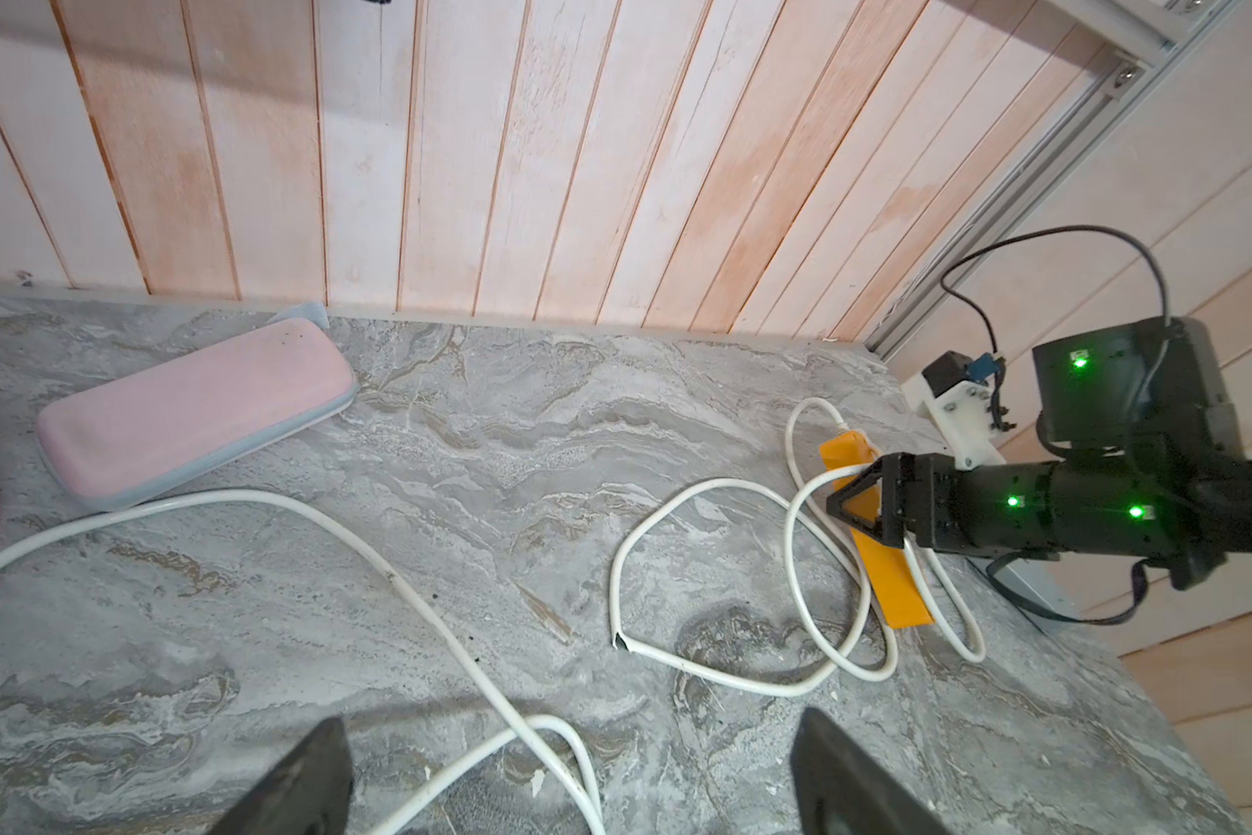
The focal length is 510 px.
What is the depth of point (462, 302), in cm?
50.3
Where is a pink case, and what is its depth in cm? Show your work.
Position in the image: (131, 436)
Opposite edges: (178, 358), (217, 466)
Apparent size = √((217 − 178)² + (466 − 358)²) = 115 px
Actual size ≈ 7.1 cm
Depth = focal length × actual size / apparent size = 510 × 7.1 / 115 = 31.5 cm
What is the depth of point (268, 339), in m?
0.352
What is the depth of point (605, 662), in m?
0.338
